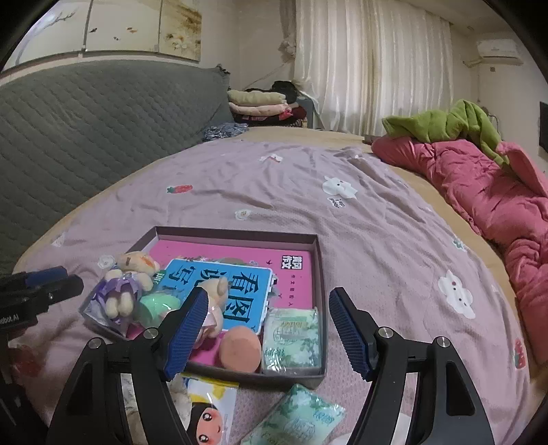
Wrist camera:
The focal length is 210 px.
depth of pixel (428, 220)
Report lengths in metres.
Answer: Depth: 0.395 metres.
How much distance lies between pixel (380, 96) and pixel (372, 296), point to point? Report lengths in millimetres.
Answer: 2679 millimetres or so.
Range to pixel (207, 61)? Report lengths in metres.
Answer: Depth: 1.385 metres.
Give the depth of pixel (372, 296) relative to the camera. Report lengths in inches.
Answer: Looks like 9.7 inches.
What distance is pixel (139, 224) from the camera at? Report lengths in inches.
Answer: Around 15.7 inches.
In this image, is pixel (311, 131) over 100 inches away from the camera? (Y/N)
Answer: N.
